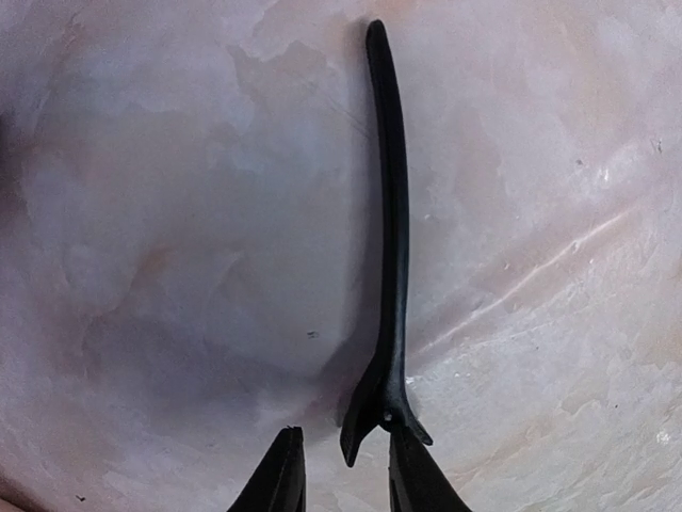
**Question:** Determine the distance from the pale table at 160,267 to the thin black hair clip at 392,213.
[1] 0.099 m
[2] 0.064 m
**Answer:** [2] 0.064 m

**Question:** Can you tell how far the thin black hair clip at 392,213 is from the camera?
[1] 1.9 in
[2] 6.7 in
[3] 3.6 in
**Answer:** [3] 3.6 in

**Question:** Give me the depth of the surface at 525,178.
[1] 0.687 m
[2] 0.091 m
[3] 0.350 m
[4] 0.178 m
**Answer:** [2] 0.091 m

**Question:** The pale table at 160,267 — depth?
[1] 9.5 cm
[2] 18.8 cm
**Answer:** [1] 9.5 cm

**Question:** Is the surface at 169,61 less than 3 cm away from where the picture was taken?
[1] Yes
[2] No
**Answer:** [2] No

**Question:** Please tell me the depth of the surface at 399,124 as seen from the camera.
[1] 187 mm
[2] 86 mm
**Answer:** [2] 86 mm

